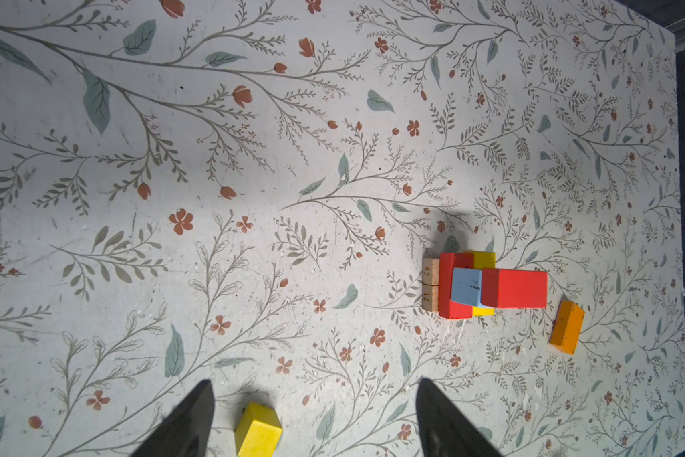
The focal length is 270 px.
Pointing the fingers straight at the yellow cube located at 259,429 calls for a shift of 1.5 inches to the left and 4.5 inches down.
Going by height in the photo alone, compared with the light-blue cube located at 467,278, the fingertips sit lower.
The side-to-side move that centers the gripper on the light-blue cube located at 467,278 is 5.5 inches to the right.
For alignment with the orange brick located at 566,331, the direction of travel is right.
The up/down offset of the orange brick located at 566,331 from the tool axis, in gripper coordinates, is 6.4 inches down.
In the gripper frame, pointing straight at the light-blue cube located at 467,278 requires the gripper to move down.
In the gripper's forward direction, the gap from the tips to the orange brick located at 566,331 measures 7.6 inches.
